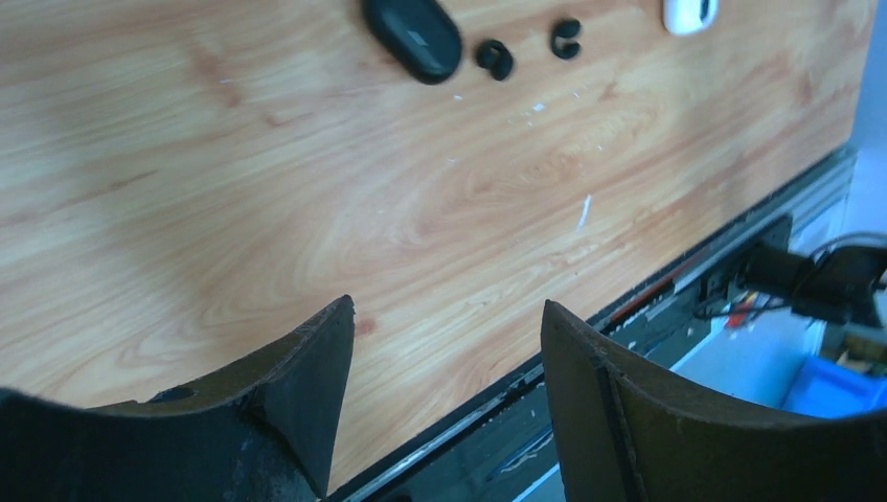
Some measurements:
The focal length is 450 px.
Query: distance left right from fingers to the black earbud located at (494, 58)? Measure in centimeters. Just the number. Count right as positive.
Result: 2.8
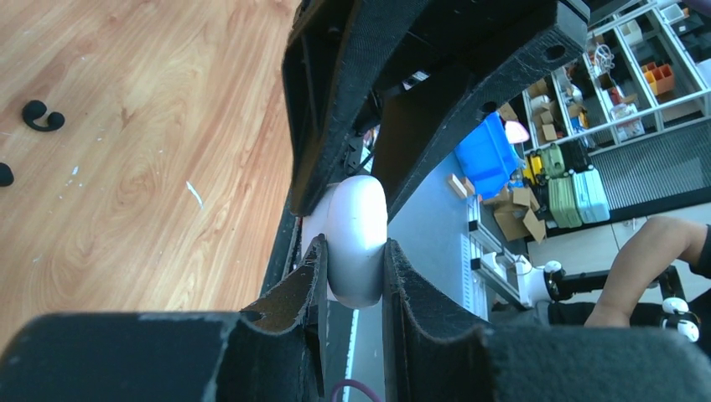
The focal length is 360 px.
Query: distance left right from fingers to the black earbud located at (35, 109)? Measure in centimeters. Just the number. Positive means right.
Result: -26.6
